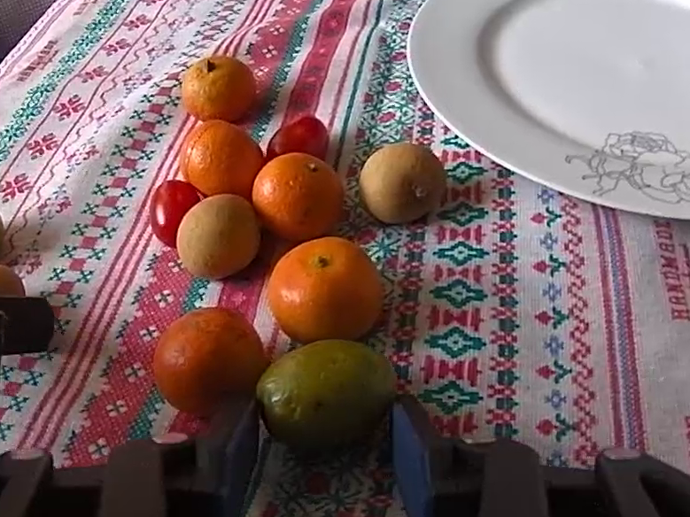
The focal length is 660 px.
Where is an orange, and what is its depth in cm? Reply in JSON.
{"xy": [209, 359], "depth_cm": 17.1}
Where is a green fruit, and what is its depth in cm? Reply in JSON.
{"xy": [327, 395], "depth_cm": 14.1}
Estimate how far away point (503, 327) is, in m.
0.19
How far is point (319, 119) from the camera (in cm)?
26.8
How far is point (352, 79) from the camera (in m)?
0.28
